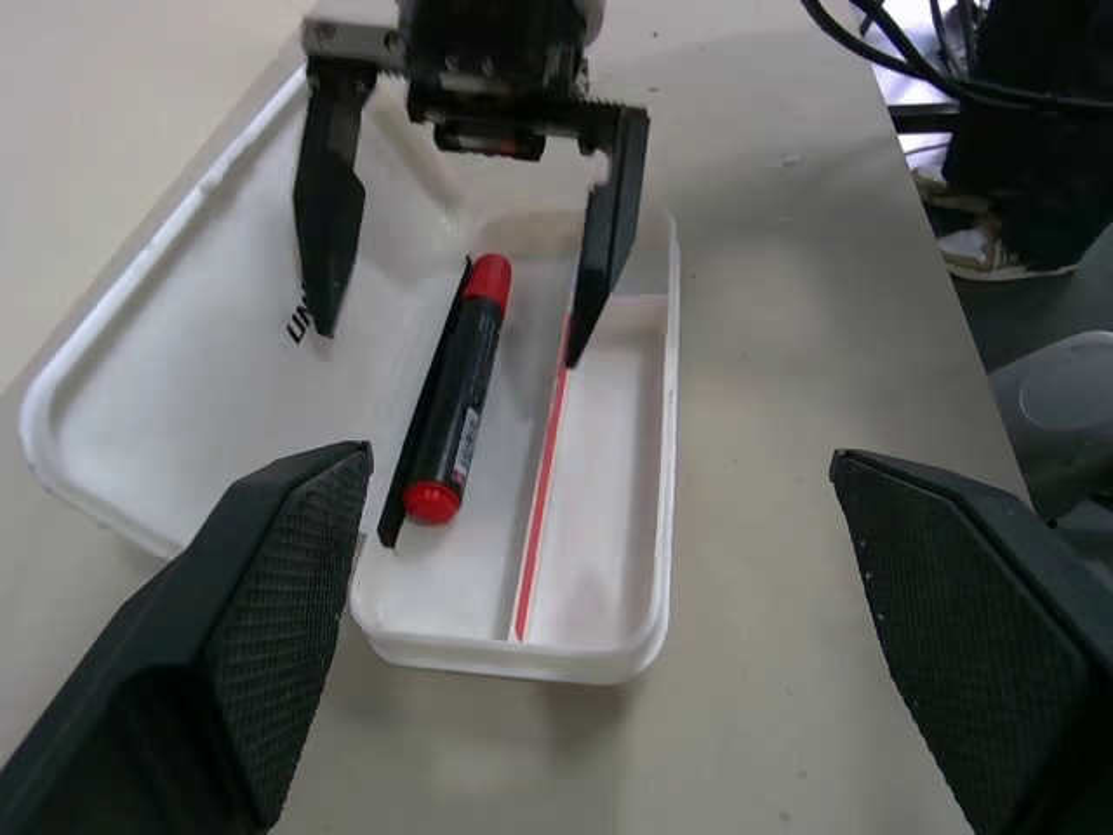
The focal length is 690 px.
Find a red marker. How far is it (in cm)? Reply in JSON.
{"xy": [454, 394], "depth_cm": 23.0}
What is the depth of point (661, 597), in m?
0.186
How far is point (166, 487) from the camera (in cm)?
15.8
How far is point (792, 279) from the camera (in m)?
0.277
